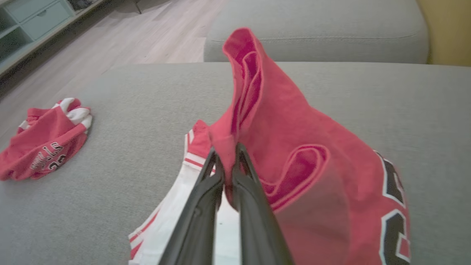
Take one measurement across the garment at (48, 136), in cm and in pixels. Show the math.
Real size ≈ 16.2 cm
Edge pixels: (20, 179), (74, 98)
Apparent size = √((74 − 20)² + (179 − 98)²) = 97 px
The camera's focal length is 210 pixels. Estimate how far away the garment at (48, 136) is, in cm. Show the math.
Depth = focal length × real size ÷ apparent size = 210 × 16.2 ÷ 97 = 35.1 cm
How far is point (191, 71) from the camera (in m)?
0.443
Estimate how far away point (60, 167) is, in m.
0.340
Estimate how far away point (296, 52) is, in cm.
50.4
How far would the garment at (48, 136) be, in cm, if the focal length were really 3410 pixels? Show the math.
Depth = focal length × real size ÷ apparent size = 3410 × 16.2 ÷ 97 = 569.5 cm
